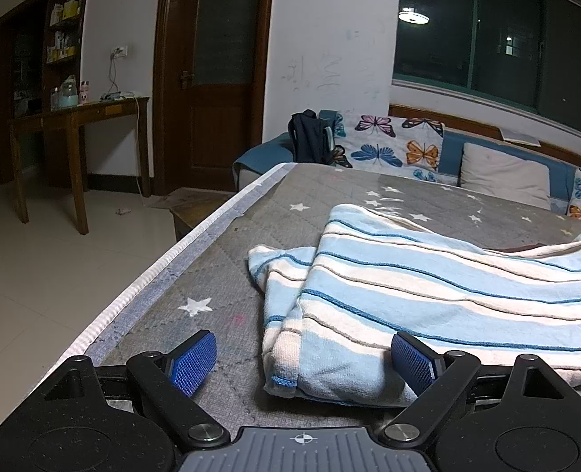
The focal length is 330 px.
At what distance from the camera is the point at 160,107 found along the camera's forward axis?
219.7 cm

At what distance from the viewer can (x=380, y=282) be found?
213 mm

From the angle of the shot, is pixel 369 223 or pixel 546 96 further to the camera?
pixel 546 96

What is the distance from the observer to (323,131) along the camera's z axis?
136.3cm

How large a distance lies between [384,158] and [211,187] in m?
1.457

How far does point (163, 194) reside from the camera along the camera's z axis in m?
2.467

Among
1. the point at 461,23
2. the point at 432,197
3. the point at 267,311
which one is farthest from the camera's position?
the point at 461,23

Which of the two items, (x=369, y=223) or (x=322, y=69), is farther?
(x=322, y=69)

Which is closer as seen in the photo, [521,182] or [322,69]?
[521,182]

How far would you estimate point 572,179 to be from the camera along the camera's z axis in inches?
61.25

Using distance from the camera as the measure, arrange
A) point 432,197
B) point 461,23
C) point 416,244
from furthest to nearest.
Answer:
point 461,23 → point 432,197 → point 416,244

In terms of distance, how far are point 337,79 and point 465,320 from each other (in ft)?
6.558

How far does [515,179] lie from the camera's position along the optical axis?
5.114ft

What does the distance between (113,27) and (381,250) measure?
2843 millimetres

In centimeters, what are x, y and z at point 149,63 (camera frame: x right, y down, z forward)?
(-104.4, -128.1, 207.4)

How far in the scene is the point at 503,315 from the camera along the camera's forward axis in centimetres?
19.7

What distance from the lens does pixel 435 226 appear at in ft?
1.256

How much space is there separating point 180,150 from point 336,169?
2174 millimetres

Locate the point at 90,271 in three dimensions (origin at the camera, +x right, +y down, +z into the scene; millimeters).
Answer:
(-1007, 162, 1458)

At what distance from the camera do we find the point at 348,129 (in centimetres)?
174.3

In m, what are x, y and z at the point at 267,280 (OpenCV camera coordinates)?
(-0.015, 0.029, 0.217)

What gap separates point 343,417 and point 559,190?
2242mm

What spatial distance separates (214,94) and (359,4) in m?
1.236
